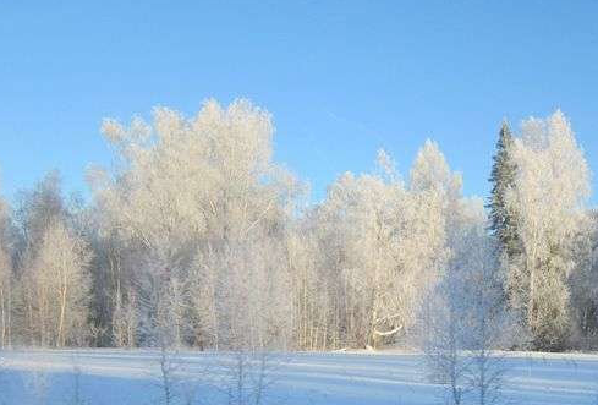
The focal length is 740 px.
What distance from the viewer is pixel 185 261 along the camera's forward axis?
46.1 metres

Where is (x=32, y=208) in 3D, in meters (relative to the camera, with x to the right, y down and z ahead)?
(-22.79, 0.55, 64.97)

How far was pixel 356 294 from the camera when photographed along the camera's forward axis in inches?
1983

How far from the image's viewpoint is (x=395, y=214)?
48.9 meters

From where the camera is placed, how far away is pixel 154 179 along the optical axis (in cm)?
4811

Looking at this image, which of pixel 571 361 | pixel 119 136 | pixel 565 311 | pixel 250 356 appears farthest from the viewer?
pixel 119 136

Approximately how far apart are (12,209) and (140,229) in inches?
980

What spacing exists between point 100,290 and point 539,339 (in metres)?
32.5

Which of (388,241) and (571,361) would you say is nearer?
(571,361)

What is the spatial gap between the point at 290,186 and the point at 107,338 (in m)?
17.9

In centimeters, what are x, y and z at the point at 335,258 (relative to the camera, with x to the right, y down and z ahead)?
(268, 411, 5387)

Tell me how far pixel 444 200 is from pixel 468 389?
35.0 meters

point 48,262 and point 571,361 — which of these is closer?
point 571,361

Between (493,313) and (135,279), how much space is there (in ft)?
107

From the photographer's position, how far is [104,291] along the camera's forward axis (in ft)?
179

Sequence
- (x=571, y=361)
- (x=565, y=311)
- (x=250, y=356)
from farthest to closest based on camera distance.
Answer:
(x=565, y=311) > (x=571, y=361) > (x=250, y=356)

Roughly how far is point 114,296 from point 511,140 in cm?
2950

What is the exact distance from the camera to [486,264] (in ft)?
147

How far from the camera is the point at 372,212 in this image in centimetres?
4830

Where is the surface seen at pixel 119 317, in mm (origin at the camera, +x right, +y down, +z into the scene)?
(-11762, 7550, 49159)

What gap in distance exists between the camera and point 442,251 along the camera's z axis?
154ft

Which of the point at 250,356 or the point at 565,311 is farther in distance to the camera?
the point at 565,311

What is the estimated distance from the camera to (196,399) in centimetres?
2082
